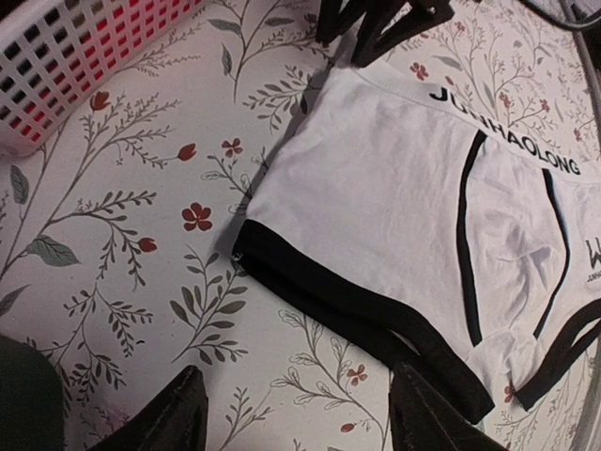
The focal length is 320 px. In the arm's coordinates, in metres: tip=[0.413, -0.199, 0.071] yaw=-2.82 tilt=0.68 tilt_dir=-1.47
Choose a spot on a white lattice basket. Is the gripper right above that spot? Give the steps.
White lattice basket: pixel (61, 46)
Spot straight below the gripper: (276, 347)
Offset right in the image ≈ -0.109 m
Offset up in the image ≈ 0.129 m
Image right, in the arm's axes = (cos(yaw), sin(yaw)) = (cos(-2.82), sin(-2.82)) = (-0.949, -0.316)
Image up, in the arm's axes = (-sin(yaw), cos(yaw)) = (0.316, -0.949)
Move = offset right × image right + offset up × image up = -0.109 × (-0.949, -0.316) + 0.129 × (0.316, -0.949) = (0.144, -0.088) m
Goal = tip + move = (0.413, -0.199) + (0.144, -0.088) = (0.557, -0.287) m
Length of the move = √(0.144² + (-0.088)²) = 0.169 m
Lined up (within 0.02 m)? 0.169 ≥ 0.02, so no
